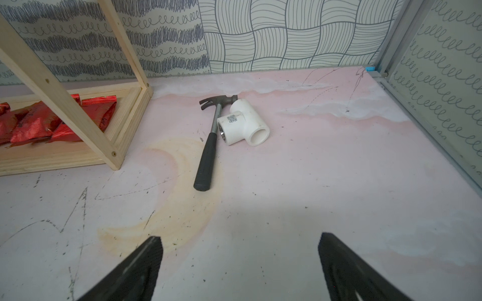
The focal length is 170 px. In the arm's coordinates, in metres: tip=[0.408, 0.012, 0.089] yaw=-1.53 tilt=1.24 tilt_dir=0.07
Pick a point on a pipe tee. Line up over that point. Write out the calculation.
Pipe tee: pixel (245, 123)
Spot straight below the gripper: (244, 271)
Gap right in the image ≈ 0.005 m
Gap up in the image ≈ 0.143 m
Image right, in the arm's axes = (cos(yaw), sin(yaw)) = (cos(-1.53), sin(-1.53)) = (0.041, -0.999)
Image up, in the arm's axes = (-sin(yaw), cos(yaw)) = (0.999, 0.041)
Move = gap right * image right + gap up * image up = 0.005 * (0.041, -0.999) + 0.143 * (0.999, 0.041) = (0.143, 0.001) m
Goal = tip + move = (0.408, 0.012) + (0.143, 0.001) = (0.551, 0.013) m
Distance to move = sqrt(0.143^2 + 0.001^2) = 0.143 m
Lined up to begin with (within 0.02 m)? 0.143 >= 0.02, so no
